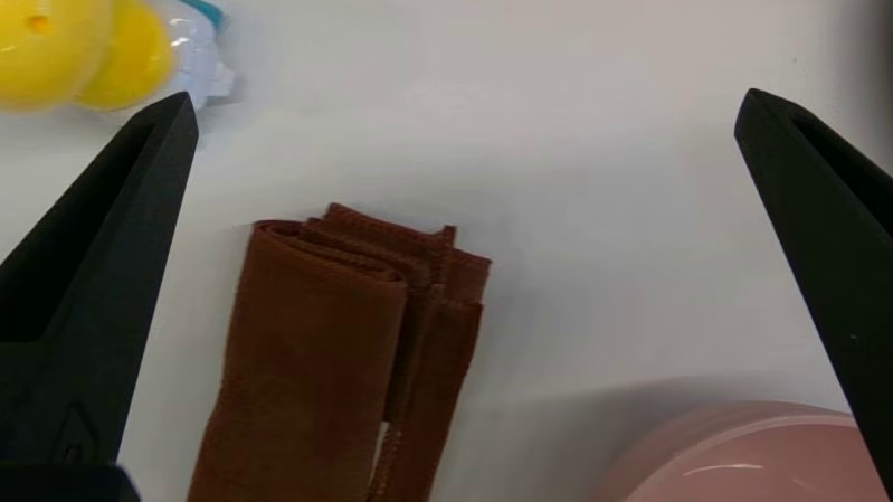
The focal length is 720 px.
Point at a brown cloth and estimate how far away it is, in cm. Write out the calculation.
Pixel: (359, 289)
Edges: (225, 353), (454, 408)
Size in the image = sqrt((454 - 225)**2 + (408 - 353)**2) = 236 px
Physical size ~ 8.3 cm
Distance from the camera = focal length * physical size / size in the image = 720 * 8.3 / 236 = 25.3 cm
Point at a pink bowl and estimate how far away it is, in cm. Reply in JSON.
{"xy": [747, 460], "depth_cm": 25.9}
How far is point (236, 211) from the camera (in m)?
0.282
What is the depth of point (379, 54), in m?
0.284
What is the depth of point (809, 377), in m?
0.280
